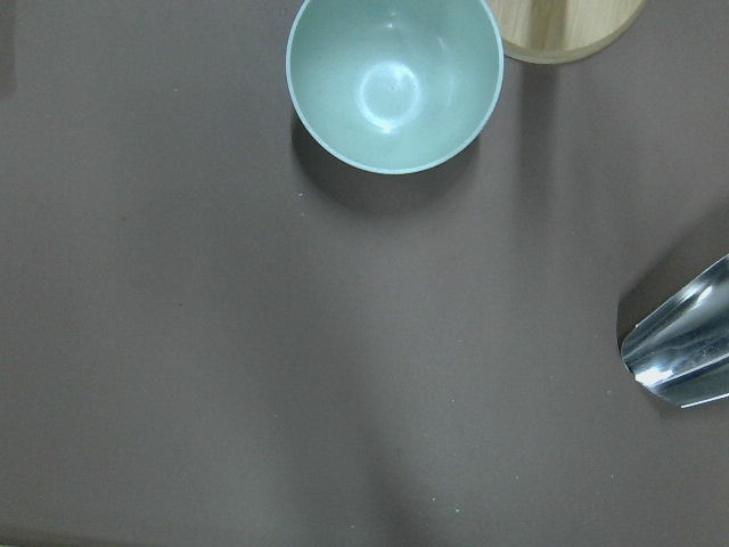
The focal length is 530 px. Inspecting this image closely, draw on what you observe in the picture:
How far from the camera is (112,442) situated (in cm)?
39.7

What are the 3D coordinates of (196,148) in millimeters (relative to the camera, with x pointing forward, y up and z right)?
(386, 90, -124)

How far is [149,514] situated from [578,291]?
36.3 centimetres

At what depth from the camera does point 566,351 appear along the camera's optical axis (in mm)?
390

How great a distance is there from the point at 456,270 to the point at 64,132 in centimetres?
30.6

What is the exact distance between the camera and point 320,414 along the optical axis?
1.295 feet

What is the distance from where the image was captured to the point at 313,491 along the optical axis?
398 millimetres

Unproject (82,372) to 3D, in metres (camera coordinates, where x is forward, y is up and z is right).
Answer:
(0.395, -0.075, -0.213)

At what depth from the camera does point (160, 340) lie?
393 millimetres

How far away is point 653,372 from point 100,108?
0.446 metres

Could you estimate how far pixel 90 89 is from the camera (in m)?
0.385

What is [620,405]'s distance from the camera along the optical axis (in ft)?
1.285

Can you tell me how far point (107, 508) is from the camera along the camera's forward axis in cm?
40.0

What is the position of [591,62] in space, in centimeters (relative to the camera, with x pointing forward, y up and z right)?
(38.0, 15.2, 16.3)

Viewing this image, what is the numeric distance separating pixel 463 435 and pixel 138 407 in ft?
0.803

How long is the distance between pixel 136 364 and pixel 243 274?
0.106 m

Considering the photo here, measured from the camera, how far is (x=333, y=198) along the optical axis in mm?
387

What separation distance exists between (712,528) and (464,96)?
1.217 feet
